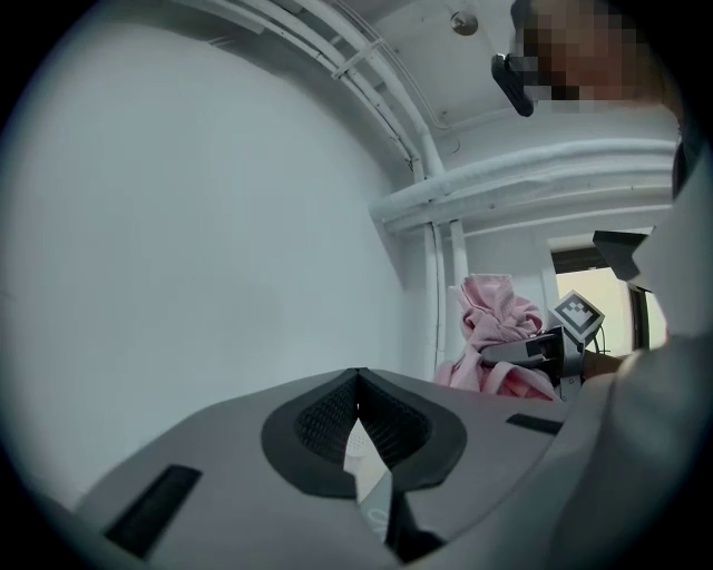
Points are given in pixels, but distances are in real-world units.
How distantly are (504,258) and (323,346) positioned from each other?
4.077 feet

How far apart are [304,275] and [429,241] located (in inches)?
34.65

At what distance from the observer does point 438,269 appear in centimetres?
103.6

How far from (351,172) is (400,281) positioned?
2.876 feet

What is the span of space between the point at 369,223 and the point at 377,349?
0.82m

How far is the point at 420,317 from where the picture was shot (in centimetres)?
126.1

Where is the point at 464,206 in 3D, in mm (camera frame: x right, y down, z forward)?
(657, -491, 866)

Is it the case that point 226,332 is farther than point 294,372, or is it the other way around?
point 294,372

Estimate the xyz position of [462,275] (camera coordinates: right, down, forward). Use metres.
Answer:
(0.654, -0.069, 0.931)

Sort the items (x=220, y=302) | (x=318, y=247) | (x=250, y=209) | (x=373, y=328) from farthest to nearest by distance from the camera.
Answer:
(x=373, y=328)
(x=318, y=247)
(x=250, y=209)
(x=220, y=302)

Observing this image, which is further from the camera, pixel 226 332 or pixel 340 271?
pixel 340 271

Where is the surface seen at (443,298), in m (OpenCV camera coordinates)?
(0.555, 0.077, 0.993)

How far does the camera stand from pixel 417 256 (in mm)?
1357

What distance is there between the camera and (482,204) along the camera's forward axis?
0.81m

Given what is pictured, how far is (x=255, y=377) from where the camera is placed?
49.9cm

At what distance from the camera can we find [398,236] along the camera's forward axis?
136.0 cm

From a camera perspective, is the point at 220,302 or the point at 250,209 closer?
the point at 220,302

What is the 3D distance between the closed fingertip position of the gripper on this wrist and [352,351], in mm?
808

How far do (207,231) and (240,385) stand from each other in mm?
525

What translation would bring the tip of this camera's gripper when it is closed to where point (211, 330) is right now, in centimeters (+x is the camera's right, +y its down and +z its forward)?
(-45.7, 8.1, 30.8)

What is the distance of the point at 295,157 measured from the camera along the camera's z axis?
681 millimetres

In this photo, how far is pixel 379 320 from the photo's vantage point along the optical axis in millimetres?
1061

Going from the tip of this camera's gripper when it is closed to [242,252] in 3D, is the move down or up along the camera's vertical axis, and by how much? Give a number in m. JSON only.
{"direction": "up", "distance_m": 0.174}

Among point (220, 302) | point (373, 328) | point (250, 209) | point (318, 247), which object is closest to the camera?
point (220, 302)

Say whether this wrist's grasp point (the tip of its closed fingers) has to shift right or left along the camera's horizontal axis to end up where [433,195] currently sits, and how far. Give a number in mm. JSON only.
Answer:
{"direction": "right", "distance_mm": 440}

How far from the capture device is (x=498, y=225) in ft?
3.14

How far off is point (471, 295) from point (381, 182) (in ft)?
4.40
